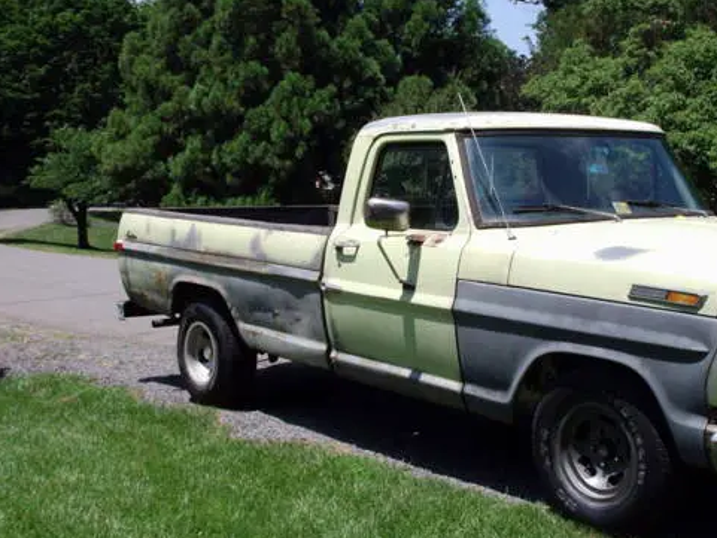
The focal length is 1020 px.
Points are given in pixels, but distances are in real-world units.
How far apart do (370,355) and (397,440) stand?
894 mm

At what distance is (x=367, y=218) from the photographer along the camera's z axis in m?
6.24

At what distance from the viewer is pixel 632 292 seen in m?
4.63

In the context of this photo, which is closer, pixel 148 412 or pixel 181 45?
pixel 148 412

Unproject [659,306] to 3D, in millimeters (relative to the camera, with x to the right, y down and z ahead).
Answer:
(1340, 166, 4505)

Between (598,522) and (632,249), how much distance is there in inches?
52.1

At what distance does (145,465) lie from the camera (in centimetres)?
608

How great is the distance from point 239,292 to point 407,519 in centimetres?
262

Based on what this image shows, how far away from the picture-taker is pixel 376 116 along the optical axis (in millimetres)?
21175

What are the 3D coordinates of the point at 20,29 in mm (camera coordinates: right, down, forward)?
(-17717, -12582, 53871)

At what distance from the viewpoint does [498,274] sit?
5272mm

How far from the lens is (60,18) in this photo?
53.7 meters

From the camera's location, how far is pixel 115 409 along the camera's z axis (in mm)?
7536

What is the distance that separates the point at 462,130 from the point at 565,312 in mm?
1449

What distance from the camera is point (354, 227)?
20.9ft

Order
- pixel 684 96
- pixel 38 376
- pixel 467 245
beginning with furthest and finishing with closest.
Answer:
pixel 684 96, pixel 38 376, pixel 467 245

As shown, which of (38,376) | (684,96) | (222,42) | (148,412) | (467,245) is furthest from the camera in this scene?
(222,42)

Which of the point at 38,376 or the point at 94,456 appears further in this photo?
the point at 38,376

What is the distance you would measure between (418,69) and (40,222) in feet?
85.2

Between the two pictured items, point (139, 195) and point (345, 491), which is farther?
point (139, 195)

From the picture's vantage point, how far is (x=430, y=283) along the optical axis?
18.5ft

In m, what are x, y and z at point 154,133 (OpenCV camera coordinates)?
(-4.79, -3.19, 24.10)

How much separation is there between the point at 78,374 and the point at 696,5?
34.7ft
